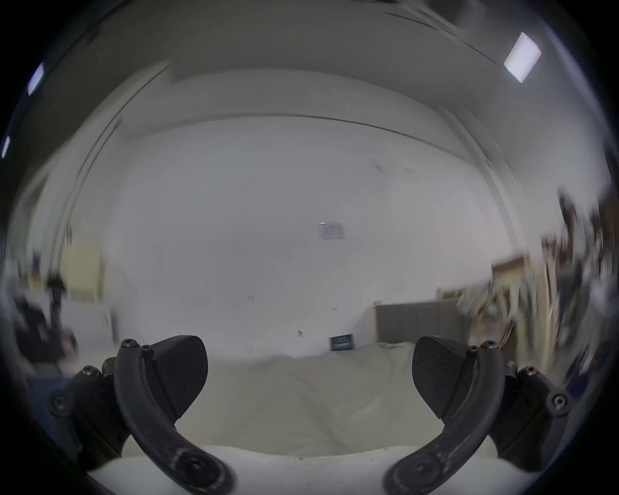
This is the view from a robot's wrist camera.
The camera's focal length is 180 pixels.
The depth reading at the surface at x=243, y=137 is 1.80 meters.
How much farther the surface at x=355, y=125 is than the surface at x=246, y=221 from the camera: 0.69 meters.
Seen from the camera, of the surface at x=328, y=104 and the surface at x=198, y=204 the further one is the surface at x=328, y=104.
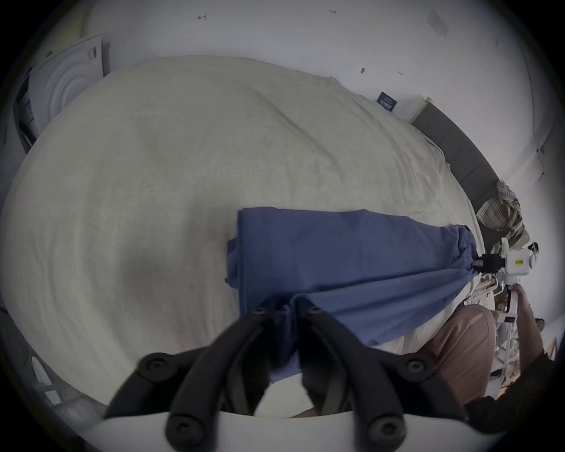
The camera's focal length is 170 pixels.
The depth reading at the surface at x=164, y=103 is 0.19 meters.
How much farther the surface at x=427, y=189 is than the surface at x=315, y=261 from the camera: 0.20 meters.
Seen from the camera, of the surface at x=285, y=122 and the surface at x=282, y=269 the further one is the surface at x=285, y=122.
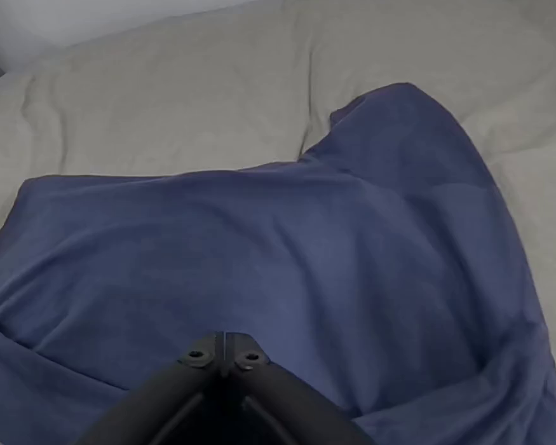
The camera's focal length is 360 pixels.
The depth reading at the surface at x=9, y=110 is 0.72 meters.
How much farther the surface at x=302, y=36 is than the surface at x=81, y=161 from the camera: 0.14 meters.
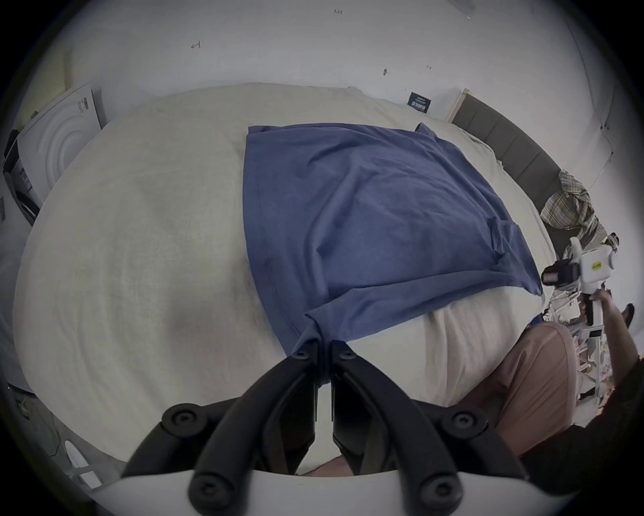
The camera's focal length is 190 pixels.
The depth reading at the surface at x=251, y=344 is 0.14 meters.
